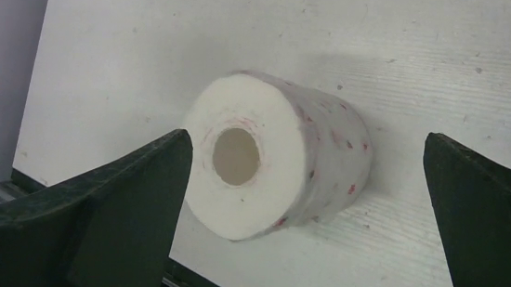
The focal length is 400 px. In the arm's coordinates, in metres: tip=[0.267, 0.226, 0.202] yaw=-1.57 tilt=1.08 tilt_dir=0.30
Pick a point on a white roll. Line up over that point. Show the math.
White roll: at (281, 136)
Where the gripper would land: (433, 140)
Gap right in the picture: about -0.069 m
Gap up in the picture: about 0.002 m
Picture right, in the arm's axes = (cos(yaw), sin(yaw)) = (cos(-1.57), sin(-1.57)) = (0.001, -1.000)
Picture up, in the arm's axes = (-sin(yaw), cos(yaw)) = (1.000, 0.001)
Move = gap right * picture right + gap up * picture up = -0.069 * (0.001, -1.000) + 0.002 * (1.000, 0.001) = (0.002, 0.069) m
New position = tip + move = (0.267, 0.226) + (0.002, 0.069) = (0.269, 0.295) m
Length of the move = sqrt(0.002^2 + 0.069^2) = 0.069 m
Lined up before the move (within 0.02 m)? 0.069 >= 0.02, so no
